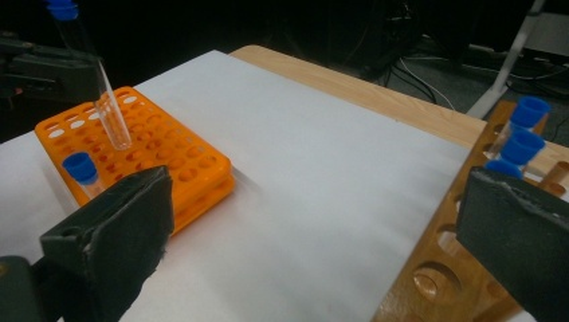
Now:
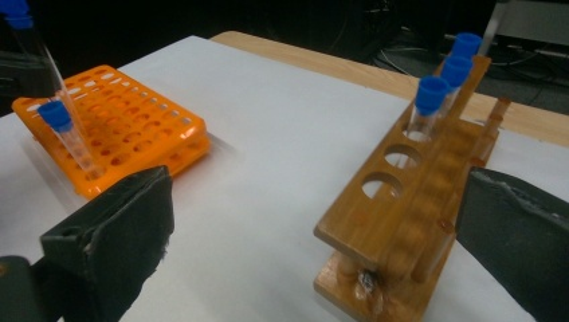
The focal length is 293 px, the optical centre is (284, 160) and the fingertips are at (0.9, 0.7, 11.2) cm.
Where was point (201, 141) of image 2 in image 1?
[227, 180]
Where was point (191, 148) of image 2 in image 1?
[216, 189]
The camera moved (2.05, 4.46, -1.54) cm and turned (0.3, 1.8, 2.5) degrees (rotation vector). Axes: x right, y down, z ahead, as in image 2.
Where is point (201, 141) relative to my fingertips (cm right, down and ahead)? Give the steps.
Same point in image 1: (227, 180)
Lens distortion: small
Without the rotation = (227, 180) rotated by (-0.3, -1.8, -2.5) degrees = (218, 184)
Shift in y = 184 - 141 = 43 px
Pixels from centre = 184 - 160 = 24 px
Depth = (focal length × move down - pixels from centre × move ahead) / shift = (293 × 4.46 - 24 × (-1.54)) / 43 = (1306.78 - (-36.96)) / 43 = 1343.74 / 43 = 31.2 cm
Right of the camera = (x - centre x) × depth / focal length = (201 - 284) × 31.2 / 293 = -8.8 cm
Down from the camera = (y - centre y) × depth / focal length = (141 - 160) × 31.2 / 293 = -2.0 cm
Offset = (right, down, depth) - fingertips = (-8.8, -2.0, 31.2) - (0.9, 0.7, 11.2) = (-9.7, -2.7, 20.0) cm
Between the fingers? no
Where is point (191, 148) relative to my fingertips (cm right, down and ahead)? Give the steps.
Same point in image 1: (216, 189)
Lens distortion: small
Without the rotation = (216, 189) rotated by (-0.3, -1.8, -2.5) degrees = (208, 194)
Shift in y = 194 - 148 = 46 px
Pixels from centre = 194 - 160 = 34 px
Depth = (focal length × move down - pixels from centre × move ahead) / shift = (293 × 4.46 - 34 × (-1.54)) / 46 = (1306.78 - (-52.36)) / 46 = 1359.14 / 46 = 29.5 cm
Right of the camera = (x - centre x) × depth / focal length = (191 - 284) × 29.5 / 293 = -9.4 cm
Down from the camera = (y - centre y) × depth / focal length = (148 - 160) × 29.5 / 293 = -1.2 cm
Offset = (right, down, depth) - fingertips = (-9.4, -1.2, 29.5) - (0.9, 0.7, 11.2) = (-10.3, -1.9, 18.3) cm
Between the fingers? no
